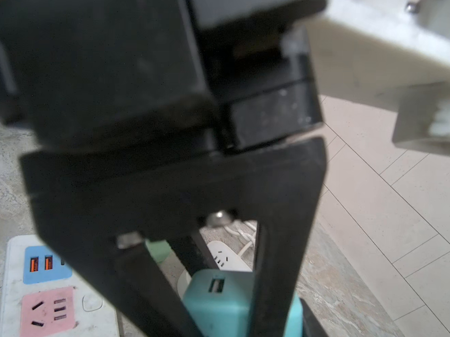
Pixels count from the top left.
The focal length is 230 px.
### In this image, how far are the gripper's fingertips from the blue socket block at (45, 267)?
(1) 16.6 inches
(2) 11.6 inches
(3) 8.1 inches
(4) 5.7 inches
(3)

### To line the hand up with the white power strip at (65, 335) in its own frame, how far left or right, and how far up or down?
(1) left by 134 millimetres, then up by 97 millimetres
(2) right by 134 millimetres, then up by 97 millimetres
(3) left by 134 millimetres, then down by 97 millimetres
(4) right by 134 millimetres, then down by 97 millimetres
(3)

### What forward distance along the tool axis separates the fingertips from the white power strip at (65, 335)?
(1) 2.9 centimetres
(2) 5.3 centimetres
(2)

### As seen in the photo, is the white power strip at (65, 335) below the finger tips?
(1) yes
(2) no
(1)

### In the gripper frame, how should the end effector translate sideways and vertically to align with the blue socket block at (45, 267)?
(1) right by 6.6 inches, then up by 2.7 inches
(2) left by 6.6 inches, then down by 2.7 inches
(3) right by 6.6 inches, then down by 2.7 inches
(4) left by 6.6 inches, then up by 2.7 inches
(2)

